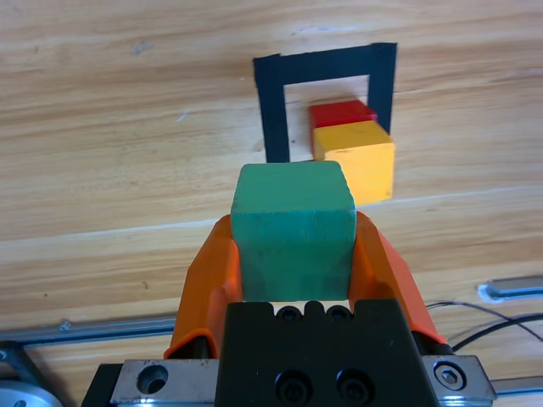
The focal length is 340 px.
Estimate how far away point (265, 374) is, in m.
0.063
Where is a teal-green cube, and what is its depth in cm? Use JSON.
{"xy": [293, 215], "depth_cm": 11.1}
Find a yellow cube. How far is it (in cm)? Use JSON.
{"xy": [361, 146], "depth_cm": 18.9}
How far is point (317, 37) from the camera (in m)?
0.230
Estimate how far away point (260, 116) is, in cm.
25.7
